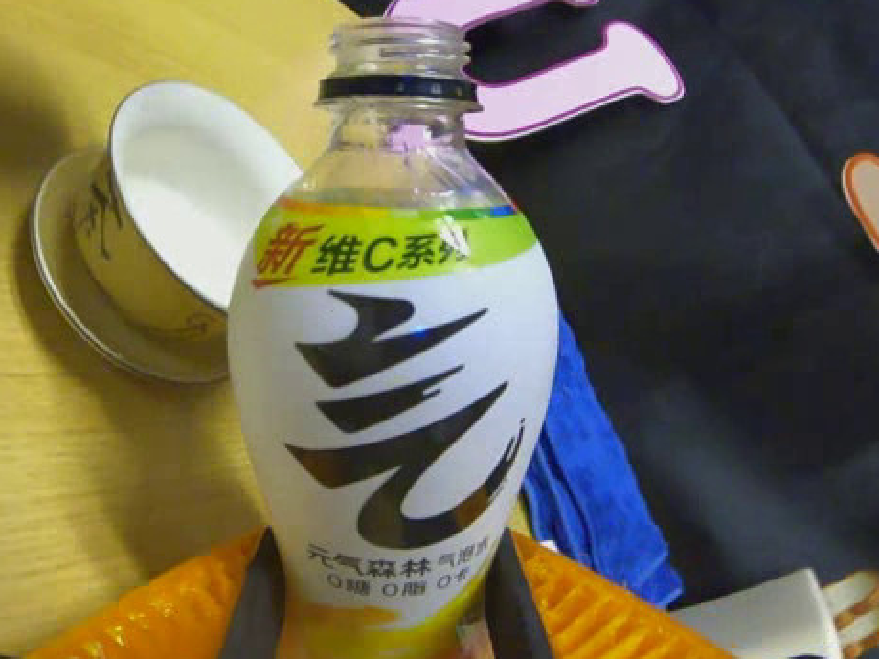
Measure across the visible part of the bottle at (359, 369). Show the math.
Actual span ≈ 5.4 cm
Edges: (228, 342), (545, 409)
Apparent span = √((545 − 228)² + (409 − 342)²) = 324 px
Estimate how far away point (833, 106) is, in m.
0.47
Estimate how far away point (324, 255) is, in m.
0.09
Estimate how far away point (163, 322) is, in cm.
15.4
